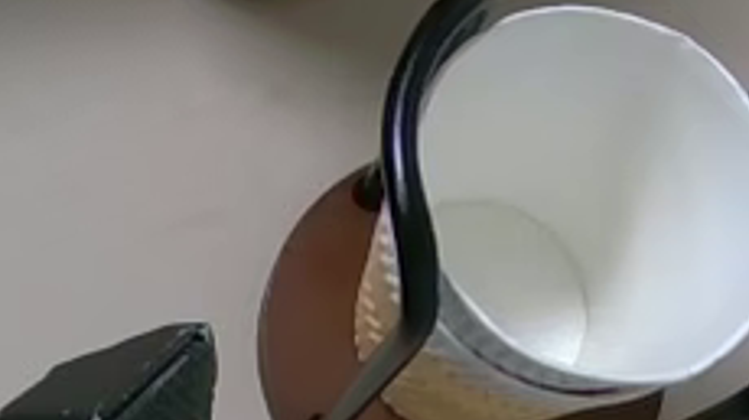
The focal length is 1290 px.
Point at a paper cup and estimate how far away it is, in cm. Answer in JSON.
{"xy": [607, 190], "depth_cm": 28.7}
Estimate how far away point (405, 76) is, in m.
0.218
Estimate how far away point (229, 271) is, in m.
0.322
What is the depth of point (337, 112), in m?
0.342
